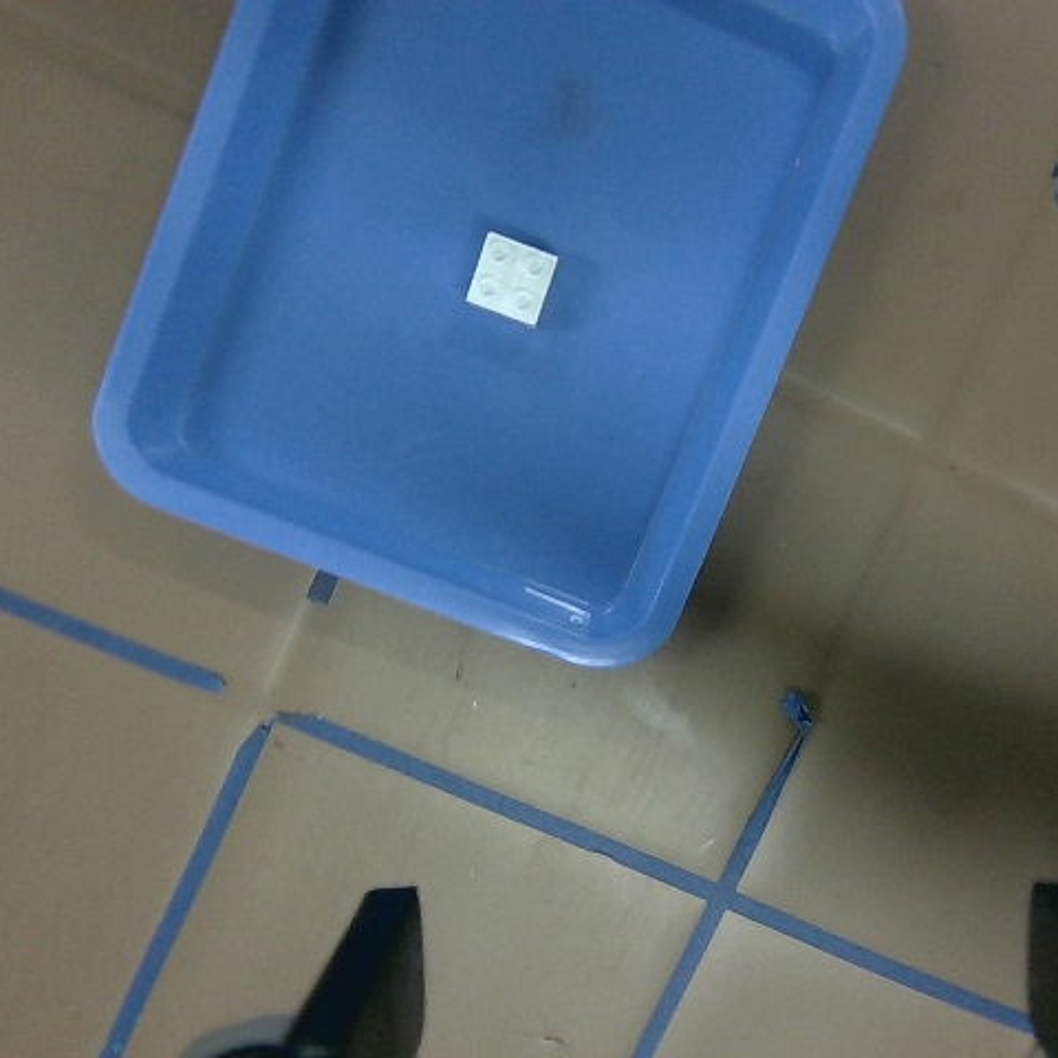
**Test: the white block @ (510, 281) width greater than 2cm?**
yes

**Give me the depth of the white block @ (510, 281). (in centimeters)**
47cm

